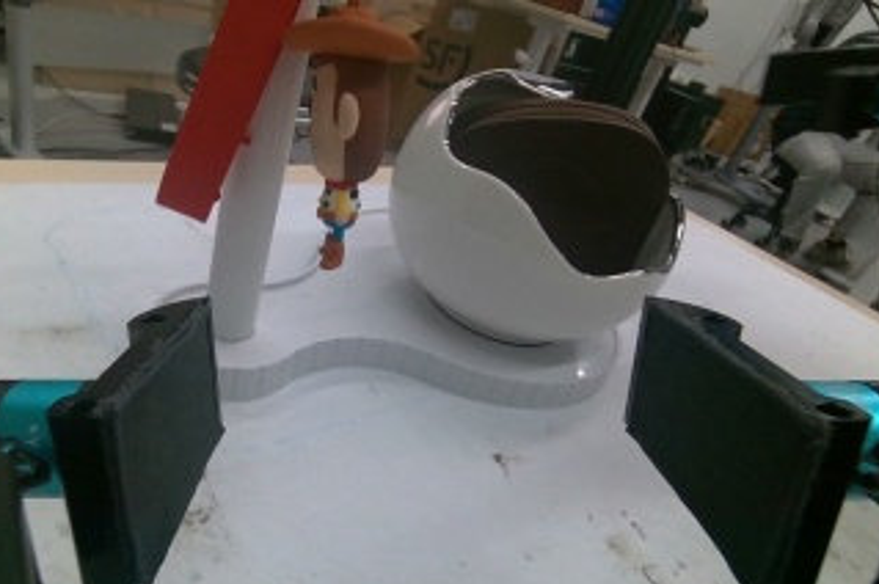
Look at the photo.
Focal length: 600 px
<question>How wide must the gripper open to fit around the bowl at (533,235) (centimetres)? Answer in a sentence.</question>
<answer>Side to side, the width of the bowl at (533,235) is about 12.7 centimetres.</answer>
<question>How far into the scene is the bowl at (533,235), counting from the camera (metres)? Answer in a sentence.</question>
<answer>The bowl at (533,235) lies at roughly 0.223 metres from the camera.</answer>
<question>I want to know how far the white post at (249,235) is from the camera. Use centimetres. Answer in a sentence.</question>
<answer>The white post at (249,235) sits 20.6 centimetres from the camera.</answer>
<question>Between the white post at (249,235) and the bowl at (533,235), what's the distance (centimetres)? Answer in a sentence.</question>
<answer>Measured point to point, the white post at (249,235) and the bowl at (533,235) are 10.4 centimetres apart.</answer>
